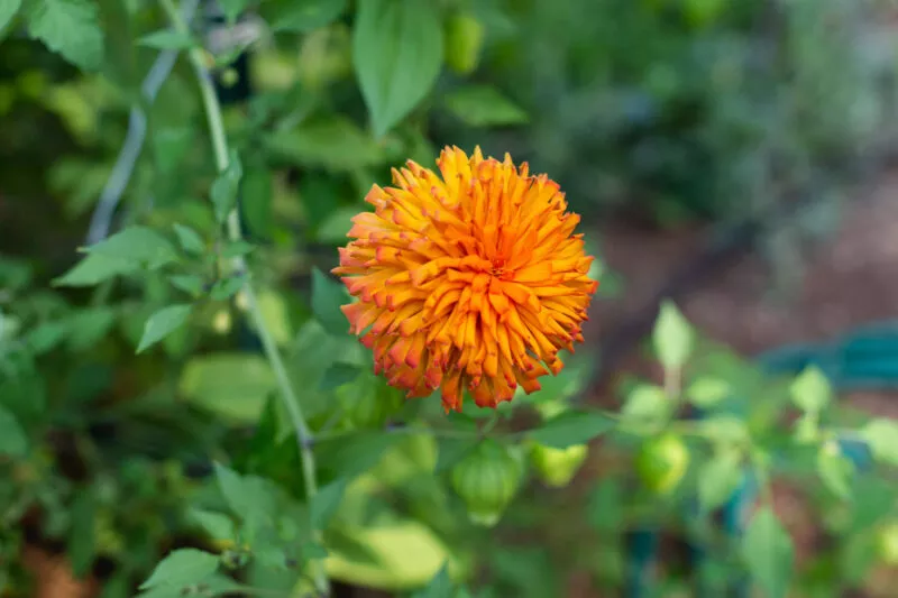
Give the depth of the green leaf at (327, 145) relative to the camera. 45.2 centimetres
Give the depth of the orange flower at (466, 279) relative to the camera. 32.1 centimetres
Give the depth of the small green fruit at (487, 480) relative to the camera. 36.6 centimetres
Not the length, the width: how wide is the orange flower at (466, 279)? 7.1 centimetres
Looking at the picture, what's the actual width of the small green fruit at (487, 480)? 2.1 centimetres
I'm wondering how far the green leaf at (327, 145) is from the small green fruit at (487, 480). 15.5 centimetres
